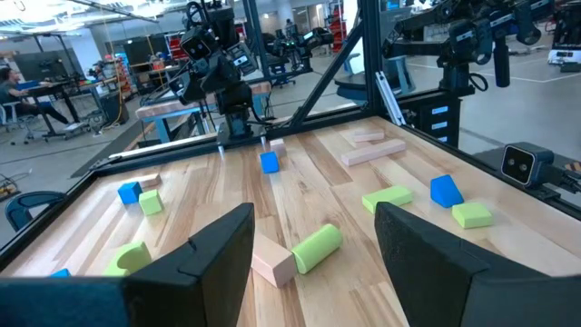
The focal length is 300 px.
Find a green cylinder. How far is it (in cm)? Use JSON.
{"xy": [321, 243], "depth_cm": 32.4}
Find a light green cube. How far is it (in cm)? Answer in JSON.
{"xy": [396, 194], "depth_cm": 40.1}
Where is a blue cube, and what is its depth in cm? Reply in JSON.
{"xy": [130, 191], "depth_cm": 55.2}
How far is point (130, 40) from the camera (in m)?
4.352
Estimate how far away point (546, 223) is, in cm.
32.0
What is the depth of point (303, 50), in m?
1.653
